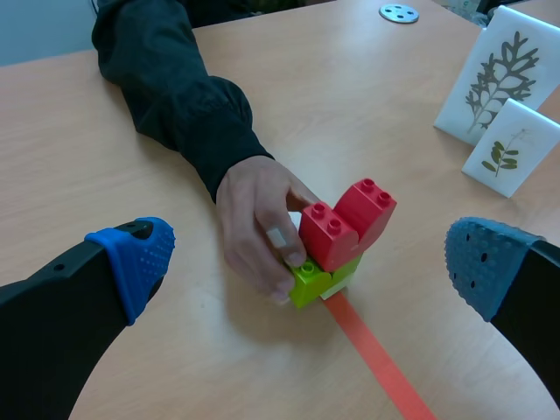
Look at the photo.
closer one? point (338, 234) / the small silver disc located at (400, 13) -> point (338, 234)
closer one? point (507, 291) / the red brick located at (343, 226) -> point (507, 291)
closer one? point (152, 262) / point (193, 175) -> point (152, 262)
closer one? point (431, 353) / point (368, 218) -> point (368, 218)
